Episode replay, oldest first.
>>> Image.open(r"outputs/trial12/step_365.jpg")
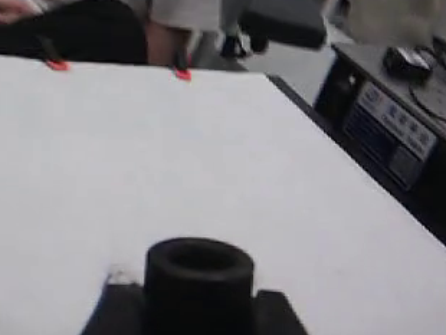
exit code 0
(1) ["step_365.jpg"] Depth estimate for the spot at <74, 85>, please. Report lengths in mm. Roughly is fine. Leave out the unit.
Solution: 677
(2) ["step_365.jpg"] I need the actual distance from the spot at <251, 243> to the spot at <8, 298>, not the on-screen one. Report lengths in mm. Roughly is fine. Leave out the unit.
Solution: 198
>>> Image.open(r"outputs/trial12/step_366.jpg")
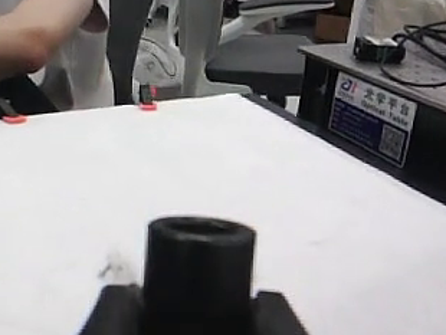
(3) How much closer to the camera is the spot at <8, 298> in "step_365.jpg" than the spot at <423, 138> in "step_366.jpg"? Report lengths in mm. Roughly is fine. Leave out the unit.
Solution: 266
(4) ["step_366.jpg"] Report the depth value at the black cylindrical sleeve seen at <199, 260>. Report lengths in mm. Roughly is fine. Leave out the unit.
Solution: 105
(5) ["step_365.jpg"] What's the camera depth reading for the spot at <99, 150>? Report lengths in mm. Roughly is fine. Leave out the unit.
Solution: 591
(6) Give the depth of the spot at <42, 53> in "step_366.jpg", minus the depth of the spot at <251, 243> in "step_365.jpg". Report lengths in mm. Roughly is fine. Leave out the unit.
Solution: 199
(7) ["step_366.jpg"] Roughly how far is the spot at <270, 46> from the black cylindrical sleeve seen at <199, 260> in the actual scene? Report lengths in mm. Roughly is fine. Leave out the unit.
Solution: 2287
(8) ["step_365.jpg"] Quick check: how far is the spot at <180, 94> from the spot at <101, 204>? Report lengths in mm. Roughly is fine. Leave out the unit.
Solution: 242
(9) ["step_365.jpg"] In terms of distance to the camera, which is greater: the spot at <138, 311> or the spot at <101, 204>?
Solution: spot at <101, 204>
